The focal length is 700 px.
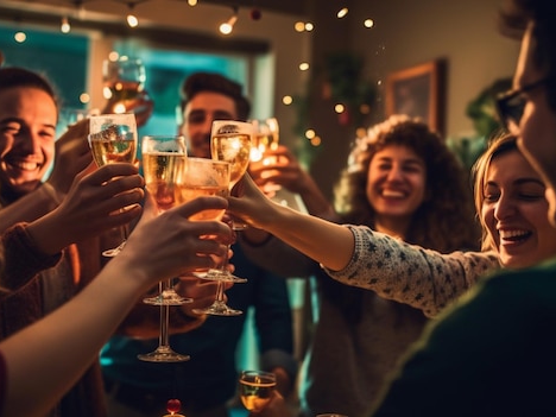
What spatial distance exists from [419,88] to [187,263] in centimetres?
322

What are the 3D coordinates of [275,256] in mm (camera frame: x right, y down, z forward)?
(-11, 167, 2465)

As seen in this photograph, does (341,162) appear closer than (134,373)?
No

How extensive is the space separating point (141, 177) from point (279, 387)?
1.15 metres

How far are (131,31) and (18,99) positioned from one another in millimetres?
2259

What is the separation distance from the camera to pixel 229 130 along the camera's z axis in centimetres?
145

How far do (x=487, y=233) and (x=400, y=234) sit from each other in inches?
26.7

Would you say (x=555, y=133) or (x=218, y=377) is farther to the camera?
(x=218, y=377)

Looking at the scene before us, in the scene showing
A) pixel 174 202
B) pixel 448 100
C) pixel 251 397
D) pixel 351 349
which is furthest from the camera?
pixel 448 100

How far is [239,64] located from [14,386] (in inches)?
155

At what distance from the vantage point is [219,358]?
97.4 inches

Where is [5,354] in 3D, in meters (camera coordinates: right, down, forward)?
(-0.34, 0.18, 0.86)

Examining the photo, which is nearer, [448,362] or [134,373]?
[448,362]

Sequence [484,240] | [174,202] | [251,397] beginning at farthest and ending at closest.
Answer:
[484,240] → [251,397] → [174,202]

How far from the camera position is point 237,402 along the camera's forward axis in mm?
2506

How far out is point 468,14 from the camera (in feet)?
12.3

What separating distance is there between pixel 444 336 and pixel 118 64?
5.74 ft

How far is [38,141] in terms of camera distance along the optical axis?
1.99 meters

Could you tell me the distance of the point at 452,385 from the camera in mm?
829

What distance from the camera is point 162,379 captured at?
221 cm

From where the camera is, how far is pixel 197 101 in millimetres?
2760

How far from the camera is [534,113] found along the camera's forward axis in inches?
39.1

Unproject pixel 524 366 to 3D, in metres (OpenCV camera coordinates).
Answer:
(0.28, 0.18, 0.80)
